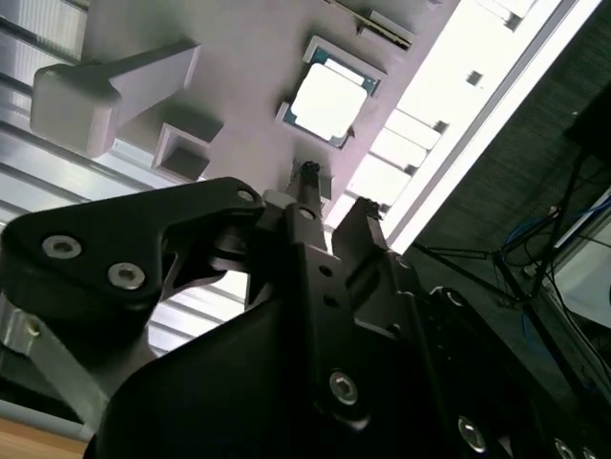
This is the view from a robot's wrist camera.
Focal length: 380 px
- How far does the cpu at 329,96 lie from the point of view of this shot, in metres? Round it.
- 0.26 metres
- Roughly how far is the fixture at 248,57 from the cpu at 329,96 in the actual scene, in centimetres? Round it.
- 6 centimetres
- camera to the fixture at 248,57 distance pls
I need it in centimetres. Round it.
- 26 centimetres
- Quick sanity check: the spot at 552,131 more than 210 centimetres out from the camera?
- No
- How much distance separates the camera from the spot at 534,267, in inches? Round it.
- 51 inches
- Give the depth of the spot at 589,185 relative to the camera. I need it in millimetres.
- 1159 millimetres
